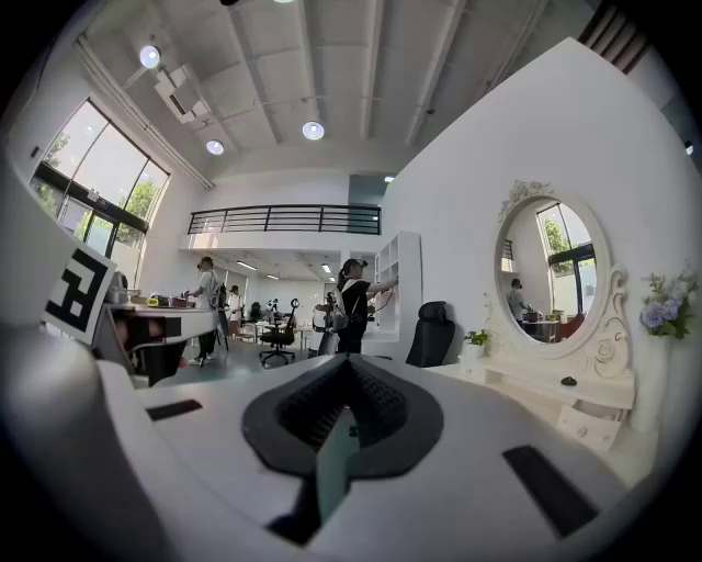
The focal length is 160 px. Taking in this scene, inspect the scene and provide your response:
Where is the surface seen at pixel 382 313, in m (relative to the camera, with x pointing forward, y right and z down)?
(2.106, 0.423, 0.488)

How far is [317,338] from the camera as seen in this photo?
2808 mm

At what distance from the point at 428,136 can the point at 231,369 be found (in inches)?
263.99

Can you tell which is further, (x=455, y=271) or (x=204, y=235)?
(x=204, y=235)

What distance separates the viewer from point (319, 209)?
404.9 centimetres

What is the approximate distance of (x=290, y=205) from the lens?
399.2 cm

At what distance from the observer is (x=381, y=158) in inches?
163.01

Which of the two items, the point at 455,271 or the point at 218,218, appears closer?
the point at 455,271

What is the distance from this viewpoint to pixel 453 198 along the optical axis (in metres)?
1.060

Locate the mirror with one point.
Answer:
(546, 274)

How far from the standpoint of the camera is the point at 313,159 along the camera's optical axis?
13.481ft

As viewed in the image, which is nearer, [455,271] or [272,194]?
[455,271]

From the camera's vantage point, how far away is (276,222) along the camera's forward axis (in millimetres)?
3915

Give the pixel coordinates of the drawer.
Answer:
(581, 427)

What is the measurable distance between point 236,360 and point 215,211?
4.182 meters

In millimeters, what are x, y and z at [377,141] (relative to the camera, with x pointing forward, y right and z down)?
(4037, 822, -3950)

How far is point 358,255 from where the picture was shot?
3.827 metres

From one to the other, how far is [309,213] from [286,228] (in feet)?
2.295

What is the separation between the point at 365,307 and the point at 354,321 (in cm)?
16.9
